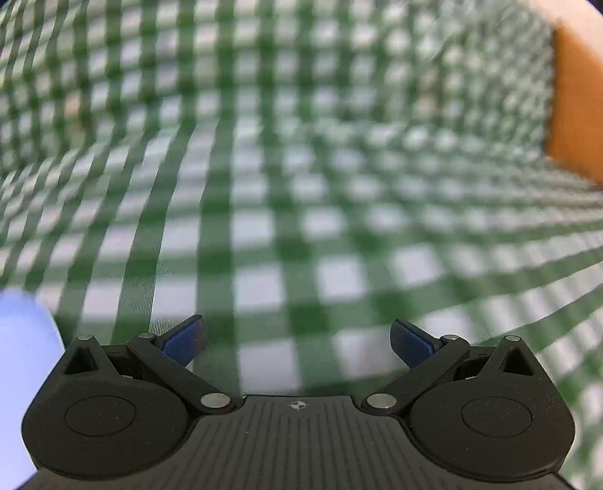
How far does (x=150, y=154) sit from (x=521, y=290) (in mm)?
434

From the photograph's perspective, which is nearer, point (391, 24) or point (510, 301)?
point (510, 301)

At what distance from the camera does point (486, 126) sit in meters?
0.459

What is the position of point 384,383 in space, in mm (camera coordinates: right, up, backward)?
(47, -72, -138)

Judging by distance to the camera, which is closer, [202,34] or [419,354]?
[419,354]

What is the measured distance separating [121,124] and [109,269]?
0.320 m

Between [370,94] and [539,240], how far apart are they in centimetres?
34.0

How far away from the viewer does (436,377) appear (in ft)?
0.209

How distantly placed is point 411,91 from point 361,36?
0.129 m

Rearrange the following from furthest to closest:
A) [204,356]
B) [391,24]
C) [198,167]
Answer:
1. [391,24]
2. [198,167]
3. [204,356]

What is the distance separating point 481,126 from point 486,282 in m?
0.449

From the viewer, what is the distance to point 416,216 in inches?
9.96

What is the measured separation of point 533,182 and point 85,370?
2.099 feet

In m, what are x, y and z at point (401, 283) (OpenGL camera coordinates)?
(0.073, -0.022, -0.190)

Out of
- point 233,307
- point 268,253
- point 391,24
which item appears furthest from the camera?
point 391,24

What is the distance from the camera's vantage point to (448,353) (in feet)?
0.248

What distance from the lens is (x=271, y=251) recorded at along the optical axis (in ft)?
0.677

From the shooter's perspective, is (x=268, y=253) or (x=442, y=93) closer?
(x=268, y=253)

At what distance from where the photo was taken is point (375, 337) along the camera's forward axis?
16.0 cm

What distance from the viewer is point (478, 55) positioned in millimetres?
381

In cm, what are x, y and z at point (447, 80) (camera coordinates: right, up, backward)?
(27.8, 31.8, -39.9)

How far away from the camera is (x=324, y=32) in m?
0.341

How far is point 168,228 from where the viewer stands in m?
0.215
